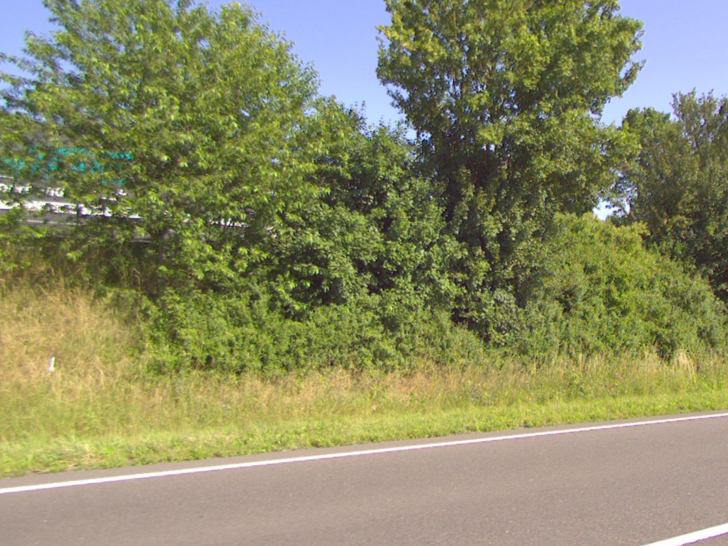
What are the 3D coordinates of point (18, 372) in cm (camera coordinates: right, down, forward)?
(-201, 56, 394)

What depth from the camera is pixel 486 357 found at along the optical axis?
13.6 m

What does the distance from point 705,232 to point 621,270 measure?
6350 millimetres

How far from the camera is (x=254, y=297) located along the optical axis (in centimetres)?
1175

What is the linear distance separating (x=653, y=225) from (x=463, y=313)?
9.72m

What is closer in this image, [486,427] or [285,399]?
[486,427]

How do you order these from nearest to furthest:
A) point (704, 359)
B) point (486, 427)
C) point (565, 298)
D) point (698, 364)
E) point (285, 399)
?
point (486, 427)
point (285, 399)
point (698, 364)
point (565, 298)
point (704, 359)

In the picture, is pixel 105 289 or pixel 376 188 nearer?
pixel 105 289

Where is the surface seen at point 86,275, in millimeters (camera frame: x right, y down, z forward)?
(-4953, 60, 12140)

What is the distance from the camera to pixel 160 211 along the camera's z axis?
464 inches

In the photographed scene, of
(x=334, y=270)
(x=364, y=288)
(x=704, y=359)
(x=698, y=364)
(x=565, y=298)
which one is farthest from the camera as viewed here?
(x=704, y=359)

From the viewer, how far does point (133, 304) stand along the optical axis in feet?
38.7

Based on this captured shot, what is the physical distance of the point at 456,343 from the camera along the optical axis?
13627 mm

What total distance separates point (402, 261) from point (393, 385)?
110 inches

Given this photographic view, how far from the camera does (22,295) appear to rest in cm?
1132

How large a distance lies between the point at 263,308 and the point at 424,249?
3.77 meters

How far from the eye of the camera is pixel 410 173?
14113mm

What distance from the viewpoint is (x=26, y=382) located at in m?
3.88

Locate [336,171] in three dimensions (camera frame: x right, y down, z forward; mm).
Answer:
(-524, -1957, 13228)

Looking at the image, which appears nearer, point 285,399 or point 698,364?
point 285,399

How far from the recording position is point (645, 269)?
18.5m

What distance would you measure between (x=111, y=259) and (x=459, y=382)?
6636 millimetres

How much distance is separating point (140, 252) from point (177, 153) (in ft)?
6.44
